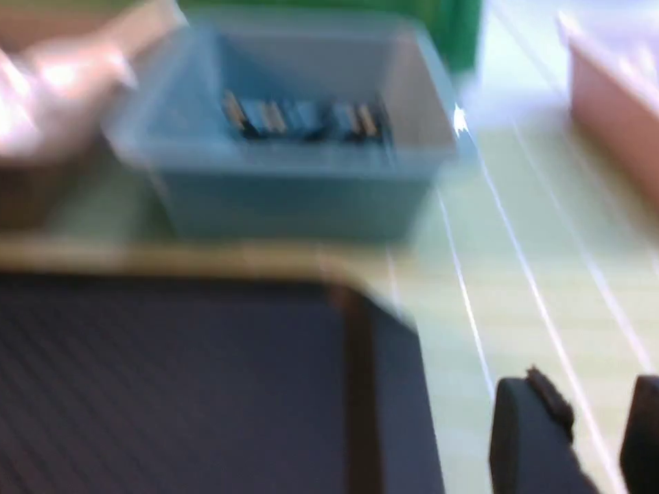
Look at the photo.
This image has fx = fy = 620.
blue box pixel: (x=294, y=178)
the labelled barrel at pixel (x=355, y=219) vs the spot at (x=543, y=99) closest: labelled barrel not found
the spot at (x=14, y=183) or the spot at (x=197, y=393) nearer camera: the spot at (x=197, y=393)
